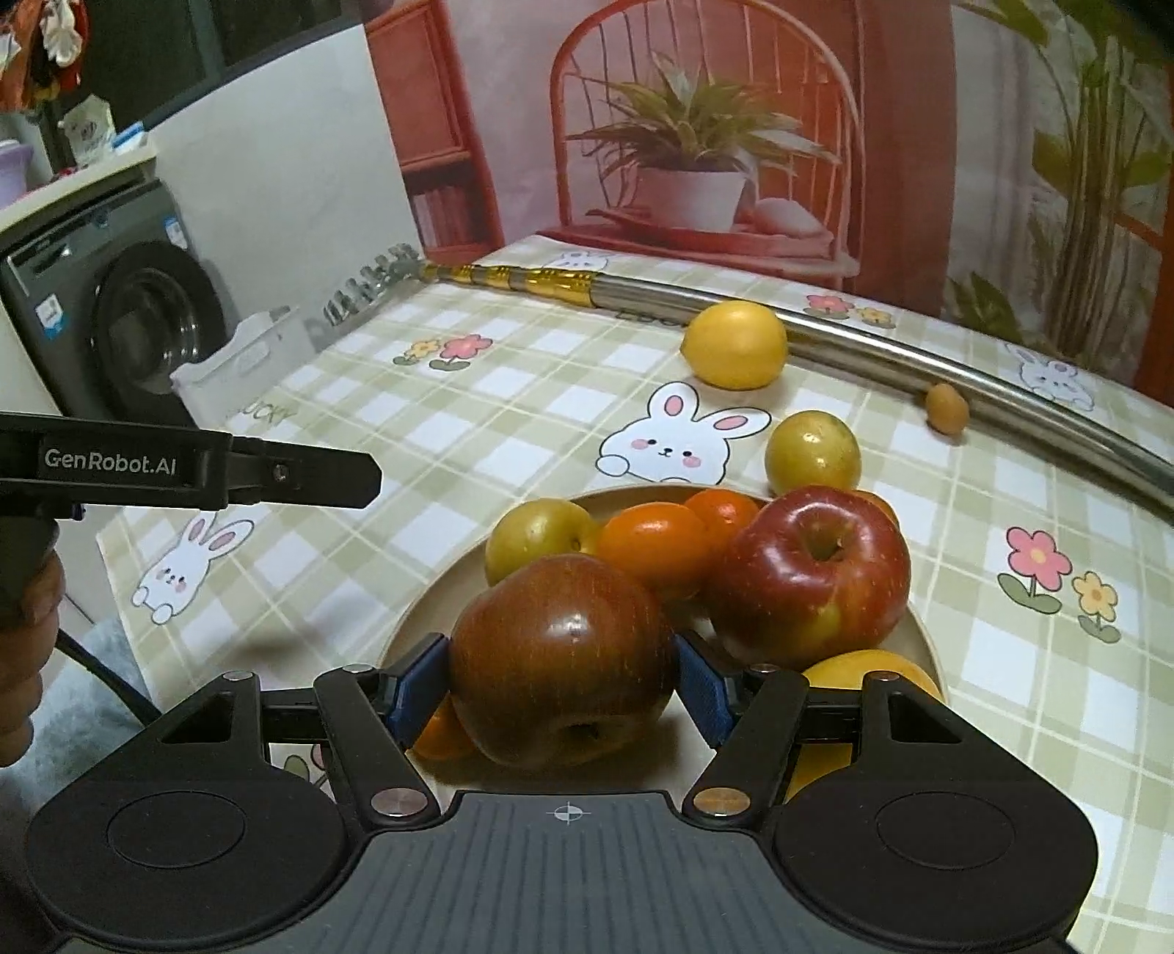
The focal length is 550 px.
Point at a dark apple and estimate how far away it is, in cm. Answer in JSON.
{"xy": [560, 657], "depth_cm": 11.2}
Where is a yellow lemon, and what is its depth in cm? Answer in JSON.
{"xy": [845, 671], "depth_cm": 12.2}
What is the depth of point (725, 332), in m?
0.291
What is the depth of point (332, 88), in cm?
94.2
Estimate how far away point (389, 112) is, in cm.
71.1
